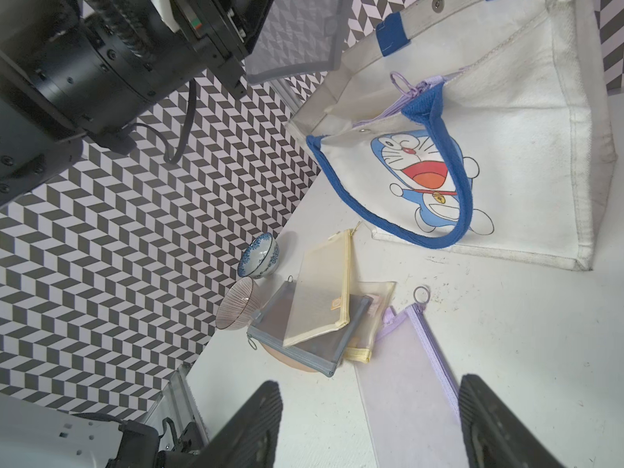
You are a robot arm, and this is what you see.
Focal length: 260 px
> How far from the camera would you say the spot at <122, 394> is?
62.7 cm.
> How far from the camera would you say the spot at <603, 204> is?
24.3 cm.
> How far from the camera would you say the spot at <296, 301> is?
47.4 cm.
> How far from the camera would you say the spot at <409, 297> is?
35.8 cm.
